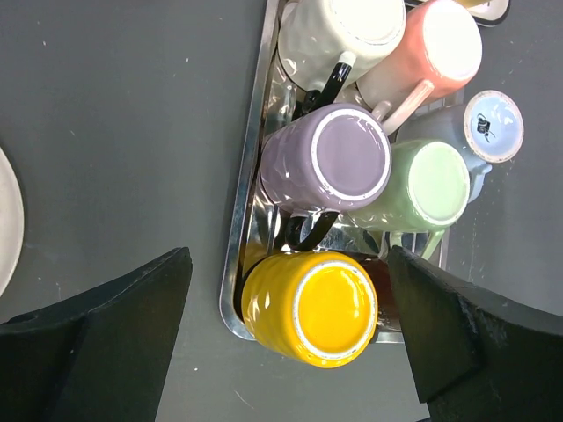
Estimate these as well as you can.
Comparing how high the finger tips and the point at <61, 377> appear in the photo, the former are higher.
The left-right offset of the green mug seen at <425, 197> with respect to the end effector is 11.4 cm to the right.
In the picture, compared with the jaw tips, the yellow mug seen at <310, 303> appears lower.
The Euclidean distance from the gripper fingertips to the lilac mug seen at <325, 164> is 11.8 cm.
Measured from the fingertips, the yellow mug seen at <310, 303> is 10.3 cm away.
